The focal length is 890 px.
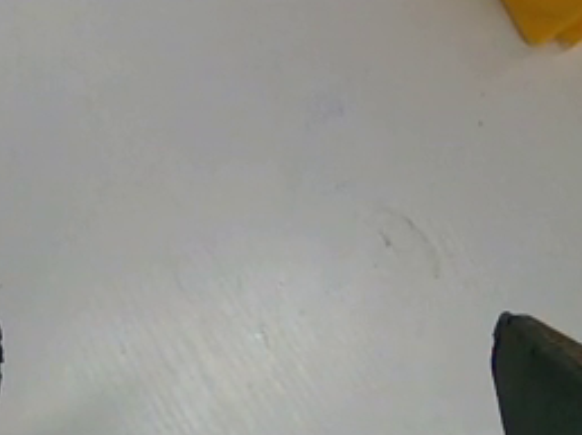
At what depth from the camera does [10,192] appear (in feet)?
1.264

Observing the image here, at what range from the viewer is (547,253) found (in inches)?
18.13

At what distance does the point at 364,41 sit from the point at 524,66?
0.092 metres

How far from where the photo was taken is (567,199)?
1.547 ft

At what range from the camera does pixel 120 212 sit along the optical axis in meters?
0.398

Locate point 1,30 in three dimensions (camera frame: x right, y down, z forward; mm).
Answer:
(-133, -86, 401)

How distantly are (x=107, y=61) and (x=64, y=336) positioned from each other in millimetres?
130

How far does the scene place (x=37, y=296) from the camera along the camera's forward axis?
0.379 meters

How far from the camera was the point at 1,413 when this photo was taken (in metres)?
0.364

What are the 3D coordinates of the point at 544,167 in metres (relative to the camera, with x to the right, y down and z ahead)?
(0.133, -0.026, 0.472)

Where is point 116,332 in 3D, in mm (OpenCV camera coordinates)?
(-77, 51, 386)

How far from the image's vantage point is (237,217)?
41.4 cm

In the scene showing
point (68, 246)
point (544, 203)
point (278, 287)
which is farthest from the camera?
point (544, 203)

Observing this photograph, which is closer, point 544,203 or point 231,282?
point 231,282

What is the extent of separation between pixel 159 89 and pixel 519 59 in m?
0.198

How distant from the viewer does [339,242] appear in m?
0.427

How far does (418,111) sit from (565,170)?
0.087 m

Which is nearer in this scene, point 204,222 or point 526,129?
point 204,222

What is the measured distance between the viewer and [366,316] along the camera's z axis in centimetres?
42.3

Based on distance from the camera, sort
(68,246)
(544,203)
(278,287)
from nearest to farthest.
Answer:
(68,246), (278,287), (544,203)

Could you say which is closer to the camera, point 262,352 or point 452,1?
point 262,352

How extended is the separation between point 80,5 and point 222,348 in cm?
17.4

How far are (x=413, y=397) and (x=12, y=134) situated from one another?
22.2cm
